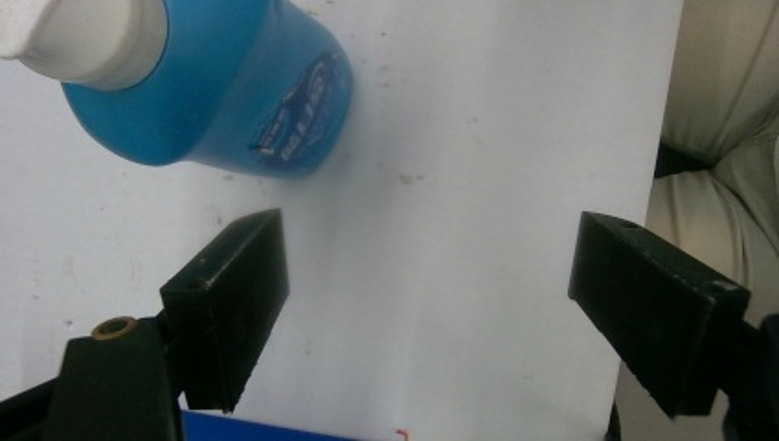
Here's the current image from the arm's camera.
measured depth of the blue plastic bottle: 14.6 centimeters
